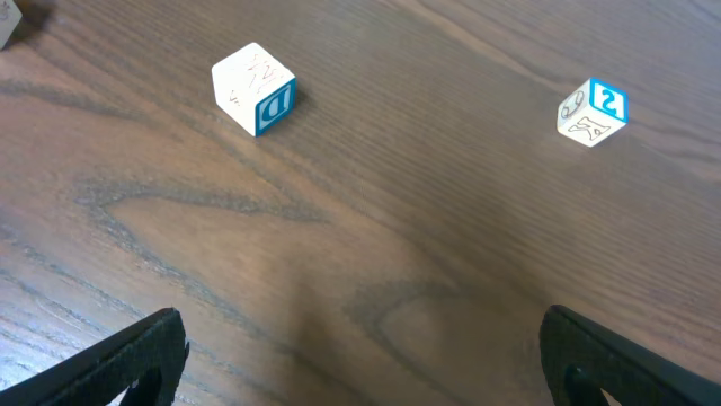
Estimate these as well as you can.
What is the distance between the camera and the block at pixel <254, 82>?
[A] 177 millimetres [B] 296 millimetres [C] 495 millimetres
[A] 177 millimetres
Would a 60 millimetres slot accommodate the block at pixel <254, 82> widthwise?
[A] No [B] Yes
[B] Yes
